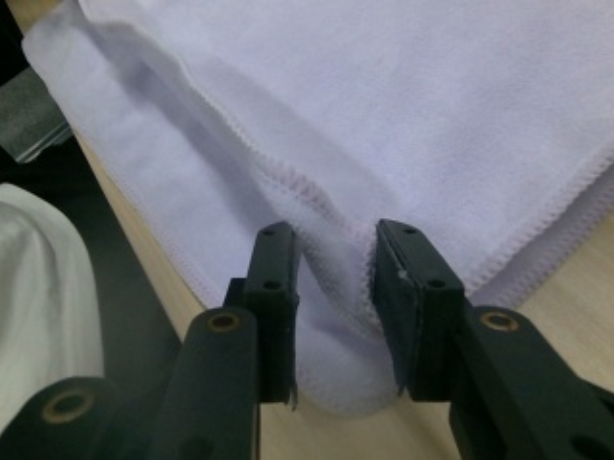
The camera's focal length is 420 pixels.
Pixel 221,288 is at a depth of 15 centimeters.
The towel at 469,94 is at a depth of 16 centimeters.
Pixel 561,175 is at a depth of 12 centimeters.
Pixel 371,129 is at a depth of 16 centimeters.
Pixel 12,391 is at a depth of 21 centimeters.
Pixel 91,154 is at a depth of 21 centimeters.
